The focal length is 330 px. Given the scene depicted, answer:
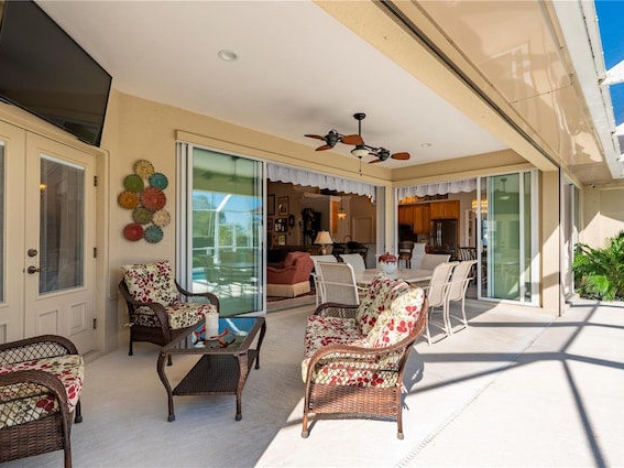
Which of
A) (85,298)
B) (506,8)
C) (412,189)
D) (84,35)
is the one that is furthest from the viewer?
(412,189)

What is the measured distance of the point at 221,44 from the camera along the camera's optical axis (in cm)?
262

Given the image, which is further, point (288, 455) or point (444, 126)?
point (444, 126)

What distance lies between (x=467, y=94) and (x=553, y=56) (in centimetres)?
53

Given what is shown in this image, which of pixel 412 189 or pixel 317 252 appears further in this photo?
pixel 317 252

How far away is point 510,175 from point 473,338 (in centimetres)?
307

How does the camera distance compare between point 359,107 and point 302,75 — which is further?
point 359,107

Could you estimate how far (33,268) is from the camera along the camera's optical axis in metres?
2.73

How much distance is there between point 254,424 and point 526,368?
237 centimetres

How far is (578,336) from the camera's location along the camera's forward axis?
374cm

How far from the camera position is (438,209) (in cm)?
972

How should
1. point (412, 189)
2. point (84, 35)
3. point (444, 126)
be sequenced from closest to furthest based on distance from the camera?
point (84, 35), point (444, 126), point (412, 189)

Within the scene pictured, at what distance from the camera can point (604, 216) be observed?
7043 millimetres

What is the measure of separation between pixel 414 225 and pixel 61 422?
9787mm

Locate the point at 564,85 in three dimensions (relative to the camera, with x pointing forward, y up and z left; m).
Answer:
(2.47, 1.13, -1.92)

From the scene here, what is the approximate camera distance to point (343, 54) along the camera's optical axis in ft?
8.84

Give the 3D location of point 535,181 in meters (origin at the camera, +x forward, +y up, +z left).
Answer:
(5.09, 0.82, -3.49)

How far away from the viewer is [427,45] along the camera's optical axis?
1.89 meters

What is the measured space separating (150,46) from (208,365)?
2.54m

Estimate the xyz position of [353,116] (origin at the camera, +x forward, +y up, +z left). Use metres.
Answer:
(4.01, 1.42, -0.51)

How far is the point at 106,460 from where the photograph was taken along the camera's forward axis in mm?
1759

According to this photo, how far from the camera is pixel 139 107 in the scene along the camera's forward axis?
12.0ft

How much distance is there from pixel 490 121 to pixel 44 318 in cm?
422
